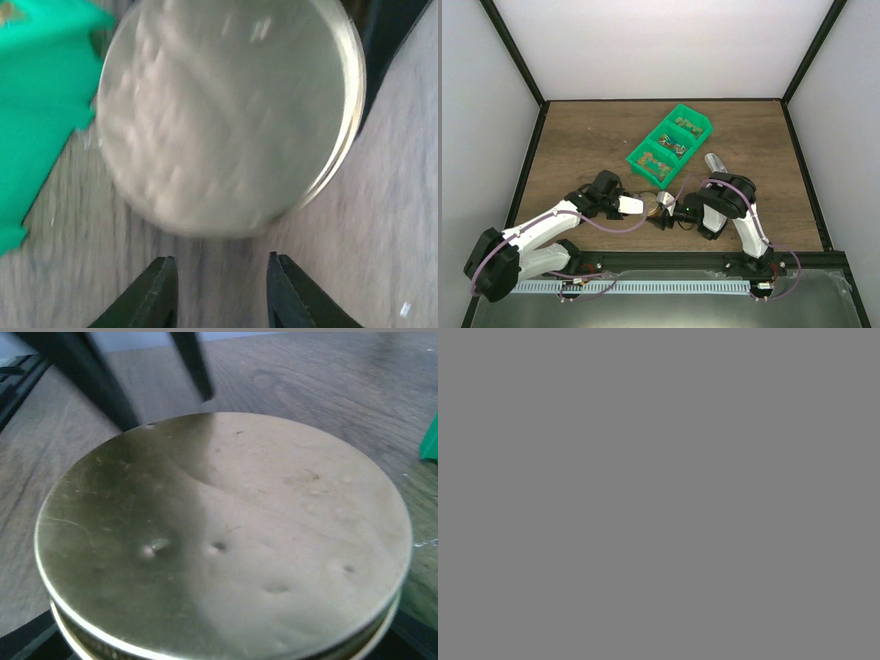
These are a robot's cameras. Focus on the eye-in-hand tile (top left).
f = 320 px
Distance from the jaw tips to the lid near column 226, row 97 along the approach axis? No need to be exact. Don't use digits.
Answer:
Eighteen millimetres.
What planar move lines the claw up with the lid near column 226, row 97, no forward motion? No need to be exact. Don't use digits.
Answer:
Right one millimetre, up forty-nine millimetres.
